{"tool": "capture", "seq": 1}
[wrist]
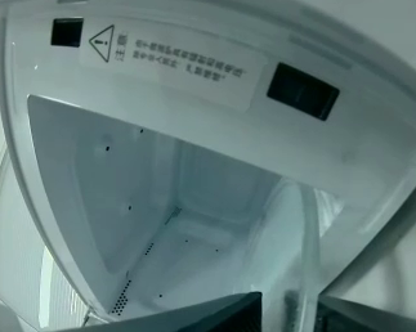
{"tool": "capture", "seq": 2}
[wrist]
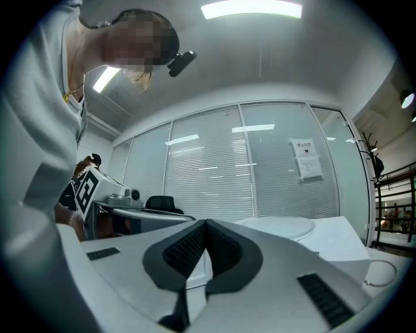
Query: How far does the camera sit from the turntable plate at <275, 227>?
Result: The depth is 28.0 cm.
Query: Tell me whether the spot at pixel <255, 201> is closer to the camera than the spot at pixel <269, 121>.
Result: Yes
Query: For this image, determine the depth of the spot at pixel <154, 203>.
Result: Depth: 104.1 cm.
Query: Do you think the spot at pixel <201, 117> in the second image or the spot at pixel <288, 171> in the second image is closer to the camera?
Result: Going with the spot at pixel <288, 171> in the second image.
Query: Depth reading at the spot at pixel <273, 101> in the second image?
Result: It's roughly 104.7 cm from the lens.
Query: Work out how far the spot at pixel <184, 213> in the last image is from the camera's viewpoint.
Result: The spot at pixel <184, 213> in the last image sits about 104.8 cm away.
